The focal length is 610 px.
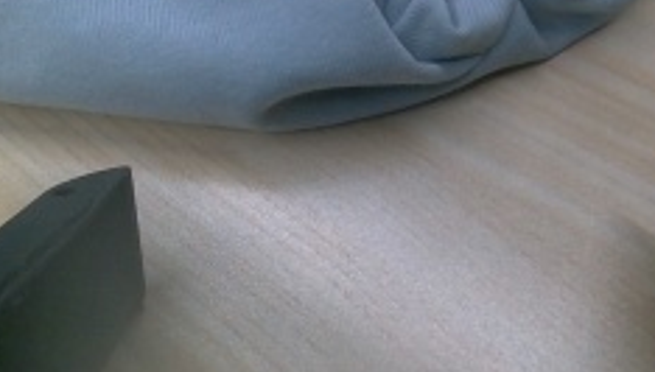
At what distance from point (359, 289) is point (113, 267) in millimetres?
40

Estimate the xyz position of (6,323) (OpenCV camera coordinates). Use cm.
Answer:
(-3.0, 1.3, 5.9)

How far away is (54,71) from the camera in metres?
0.102

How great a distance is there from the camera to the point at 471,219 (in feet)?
0.345

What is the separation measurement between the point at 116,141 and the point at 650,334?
0.098 metres

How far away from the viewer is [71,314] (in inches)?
2.76

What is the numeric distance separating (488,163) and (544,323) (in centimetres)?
2.9

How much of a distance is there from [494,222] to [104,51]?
0.071 meters

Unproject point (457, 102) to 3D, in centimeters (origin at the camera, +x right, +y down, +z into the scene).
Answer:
(2.5, -1.6, 11.6)

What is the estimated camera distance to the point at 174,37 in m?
0.097

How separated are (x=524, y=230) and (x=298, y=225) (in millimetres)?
39

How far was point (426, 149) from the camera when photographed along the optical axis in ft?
0.366

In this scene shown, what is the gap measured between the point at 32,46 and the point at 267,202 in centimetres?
4.7

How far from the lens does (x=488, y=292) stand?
0.327 ft

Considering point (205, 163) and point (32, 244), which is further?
point (205, 163)

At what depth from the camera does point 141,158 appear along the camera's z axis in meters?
0.112

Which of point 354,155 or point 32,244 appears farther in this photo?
point 354,155

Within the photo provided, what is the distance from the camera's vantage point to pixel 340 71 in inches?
3.76

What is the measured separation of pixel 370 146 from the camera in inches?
4.41

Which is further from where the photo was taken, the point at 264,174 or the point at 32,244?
the point at 264,174

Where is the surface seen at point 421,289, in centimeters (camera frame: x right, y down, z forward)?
(1.5, 1.7, 10.0)
